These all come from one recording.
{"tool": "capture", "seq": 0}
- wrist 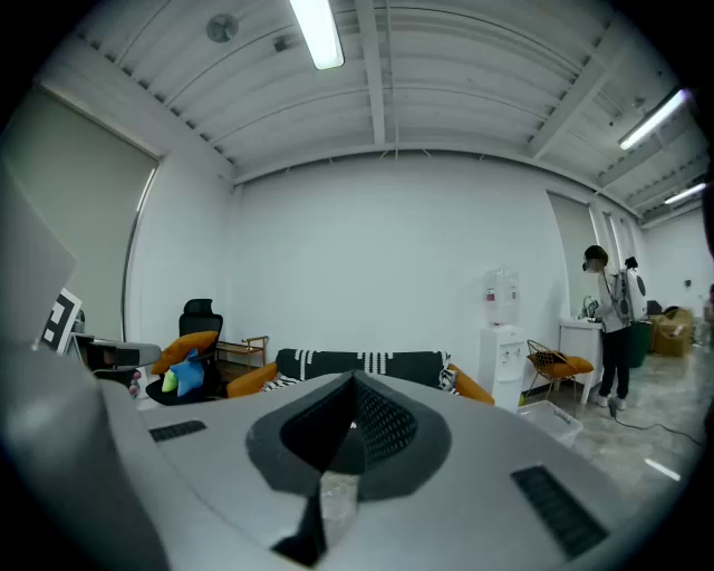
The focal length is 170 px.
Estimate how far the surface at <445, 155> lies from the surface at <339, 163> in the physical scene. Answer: The real-world distance between the surface at <339, 163> and the surface at <445, 155> is approximately 1.19 m.
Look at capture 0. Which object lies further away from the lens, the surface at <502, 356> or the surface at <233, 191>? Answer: Checking the surface at <502, 356> against the surface at <233, 191>, the farther from the camera turns out to be the surface at <233, 191>.
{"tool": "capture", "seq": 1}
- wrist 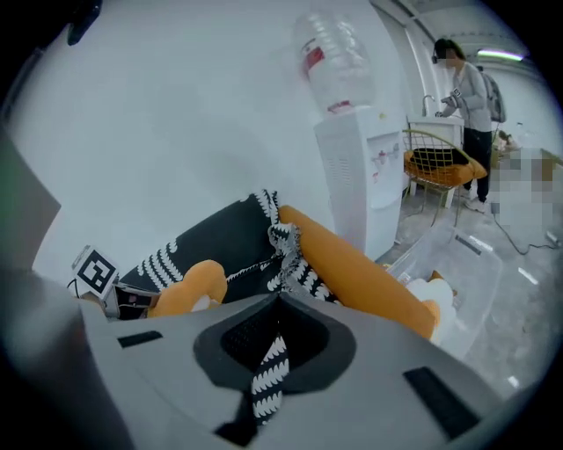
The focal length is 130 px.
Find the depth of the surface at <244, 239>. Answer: The camera is separated from the surface at <244, 239> by 0.55 m.
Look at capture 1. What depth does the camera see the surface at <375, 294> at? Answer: The camera depth at the surface at <375, 294> is 0.20 m.
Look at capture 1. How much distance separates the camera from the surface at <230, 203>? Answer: The camera is separated from the surface at <230, 203> by 0.57 m.
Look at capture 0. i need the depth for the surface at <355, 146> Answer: The photo places the surface at <355, 146> at a depth of 1.40 m.
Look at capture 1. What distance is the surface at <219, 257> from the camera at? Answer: Relative to the camera, the surface at <219, 257> sits at a depth of 0.54 m.
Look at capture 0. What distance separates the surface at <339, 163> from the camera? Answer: From where the picture was taken, the surface at <339, 163> is about 1.61 m away.
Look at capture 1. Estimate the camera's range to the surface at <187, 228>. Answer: The z-distance from the camera to the surface at <187, 228> is 0.54 m.
